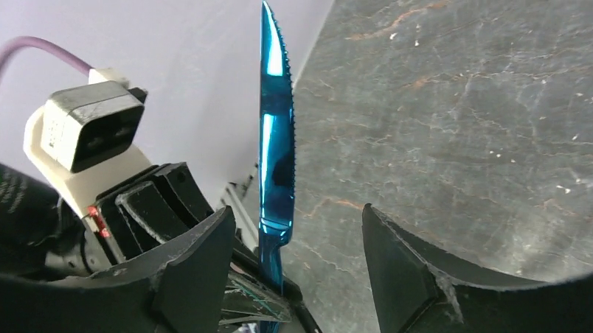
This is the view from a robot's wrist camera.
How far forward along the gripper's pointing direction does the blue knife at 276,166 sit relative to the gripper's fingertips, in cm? 2.0 cm
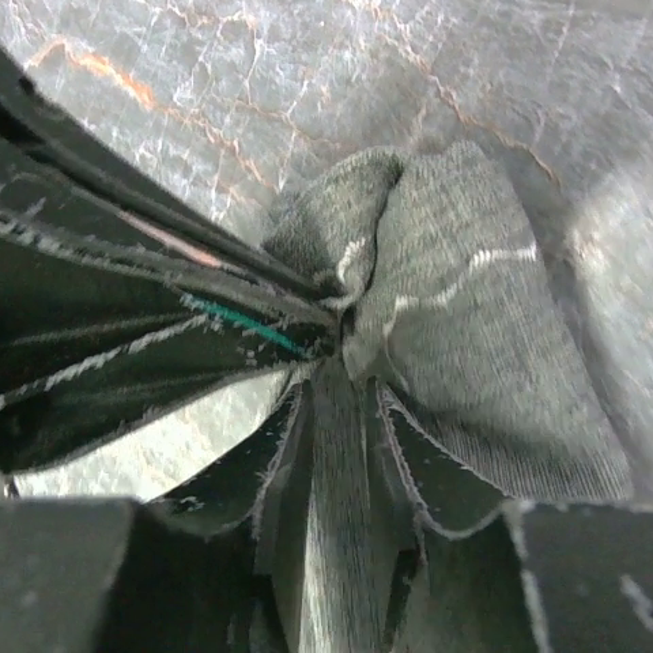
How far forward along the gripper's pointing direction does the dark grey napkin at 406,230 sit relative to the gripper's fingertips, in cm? 1.5 cm
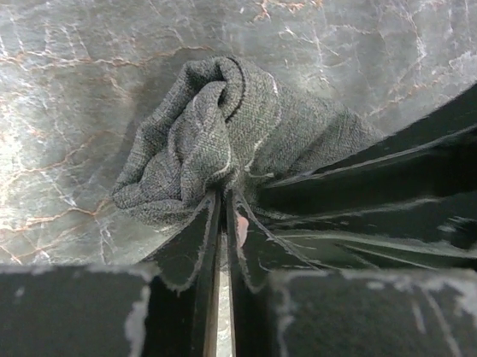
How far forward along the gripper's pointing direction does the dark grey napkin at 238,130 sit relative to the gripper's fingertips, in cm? 1.6 cm
